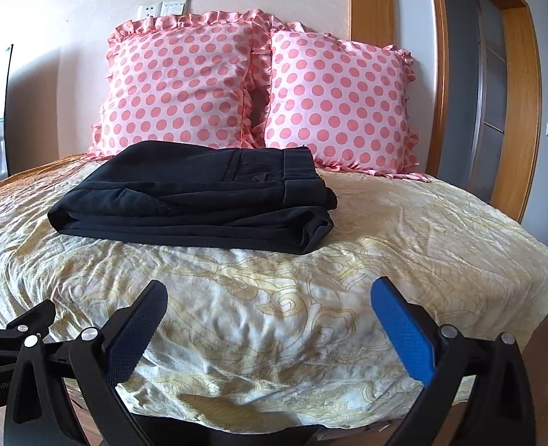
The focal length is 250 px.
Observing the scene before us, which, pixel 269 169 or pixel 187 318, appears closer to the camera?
pixel 187 318

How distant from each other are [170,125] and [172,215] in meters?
0.42

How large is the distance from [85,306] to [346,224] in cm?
27.1

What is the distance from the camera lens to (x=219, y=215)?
217 mm

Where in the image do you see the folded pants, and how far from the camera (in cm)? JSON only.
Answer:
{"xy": [198, 197], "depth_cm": 21.3}

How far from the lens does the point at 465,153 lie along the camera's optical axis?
1.44 meters

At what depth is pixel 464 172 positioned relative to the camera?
1.51 meters

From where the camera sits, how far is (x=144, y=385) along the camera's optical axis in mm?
144

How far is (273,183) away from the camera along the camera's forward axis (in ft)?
0.78

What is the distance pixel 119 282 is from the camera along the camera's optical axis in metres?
0.16

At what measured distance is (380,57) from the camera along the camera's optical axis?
0.50 metres

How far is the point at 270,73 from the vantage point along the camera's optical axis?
0.57m

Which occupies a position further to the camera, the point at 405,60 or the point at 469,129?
the point at 469,129

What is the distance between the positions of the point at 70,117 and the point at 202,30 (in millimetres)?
569

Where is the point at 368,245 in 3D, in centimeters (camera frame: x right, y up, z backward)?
(9.2, -2.3, -22.8)

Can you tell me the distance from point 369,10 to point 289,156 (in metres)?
0.67

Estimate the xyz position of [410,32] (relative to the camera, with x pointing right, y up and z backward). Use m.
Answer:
(0.468, 0.631, -0.545)
